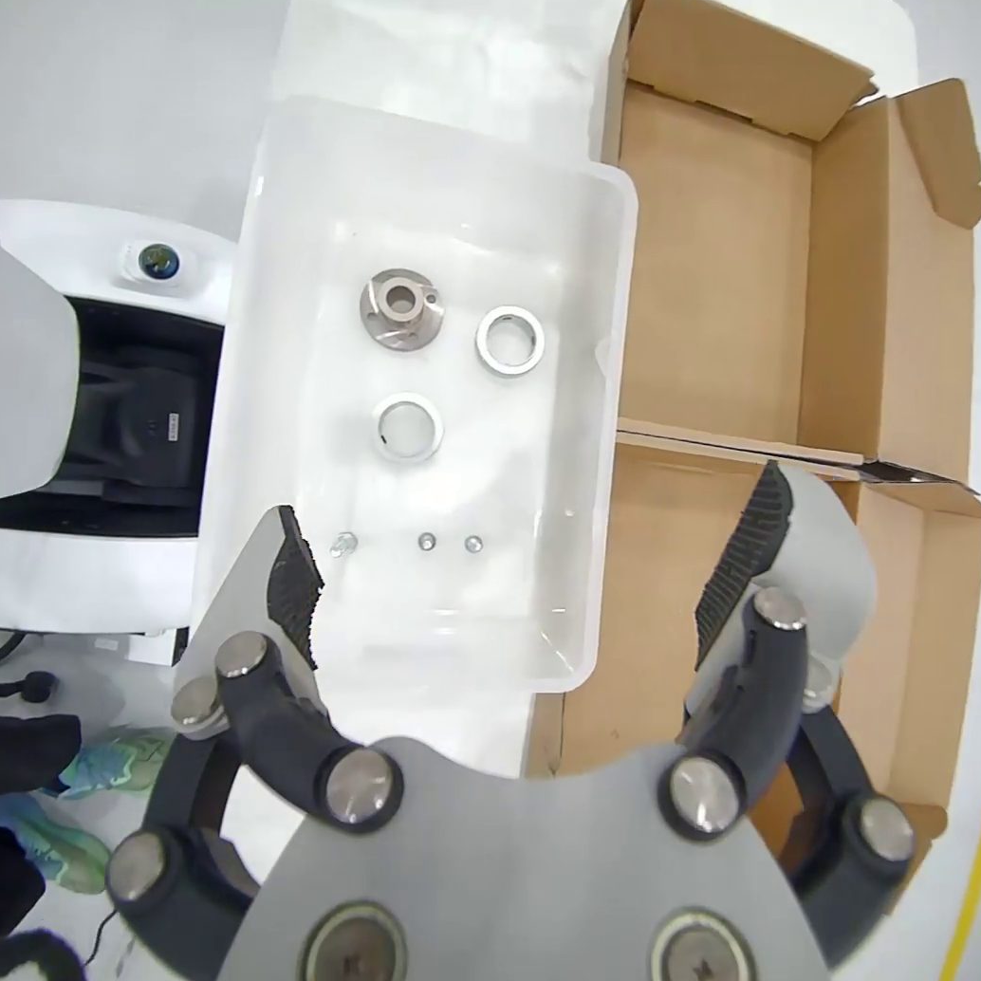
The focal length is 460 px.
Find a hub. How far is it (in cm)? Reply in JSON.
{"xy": [401, 310], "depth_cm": 31.0}
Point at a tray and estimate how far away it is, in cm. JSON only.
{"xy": [618, 231], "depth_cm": 26.5}
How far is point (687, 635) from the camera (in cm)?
37.0
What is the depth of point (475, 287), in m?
0.331
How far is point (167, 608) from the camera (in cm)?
57.5
